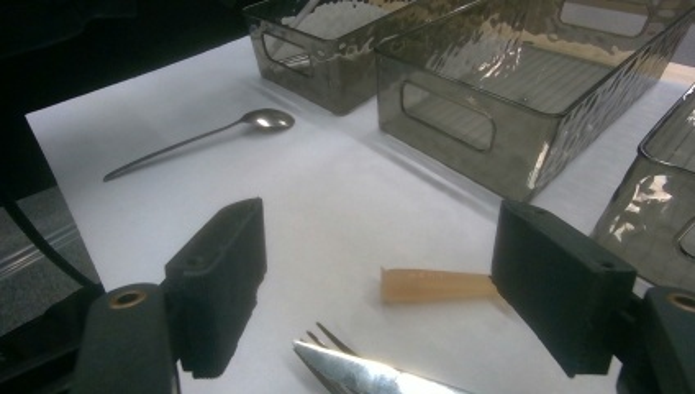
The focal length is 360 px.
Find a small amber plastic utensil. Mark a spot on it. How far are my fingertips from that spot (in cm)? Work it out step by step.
Where the fingertips would meet: at (375, 218), depth ≈ 11.2 cm
Small amber plastic utensil: at (408, 284), depth ≈ 20.2 cm
Ahead = object depth - fingertip depth = 20.2 - 11.2 = 9.0 cm
Right of the fingertips ≈ 2.6 cm
Down from the fingertips ≈ 4.3 cm
Distance = sqrt(ahead^2 + right^2 + down^2) = sqrt(9.0^2 + 2.6^2 + 4.3^2) = 10.3 cm
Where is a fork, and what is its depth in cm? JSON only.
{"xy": [331, 337], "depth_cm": 19.8}
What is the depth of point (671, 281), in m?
0.194
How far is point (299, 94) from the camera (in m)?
0.390
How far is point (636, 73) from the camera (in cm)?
27.4
